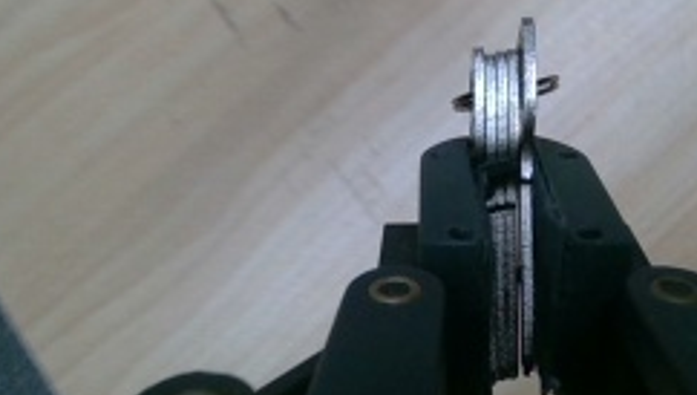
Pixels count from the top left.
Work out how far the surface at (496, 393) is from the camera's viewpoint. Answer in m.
Around 0.225 m.
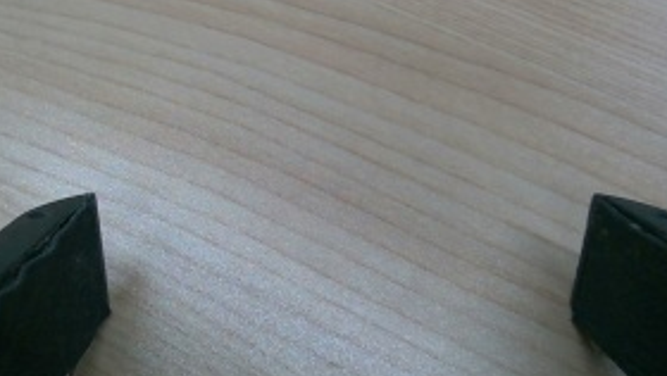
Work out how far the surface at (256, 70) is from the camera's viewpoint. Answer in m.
Around 0.121 m.
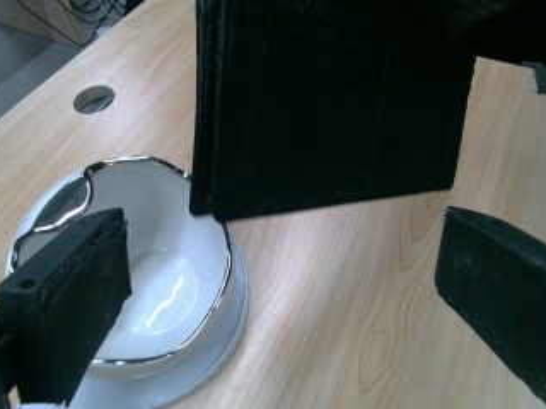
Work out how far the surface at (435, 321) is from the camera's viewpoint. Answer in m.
Around 0.277 m.
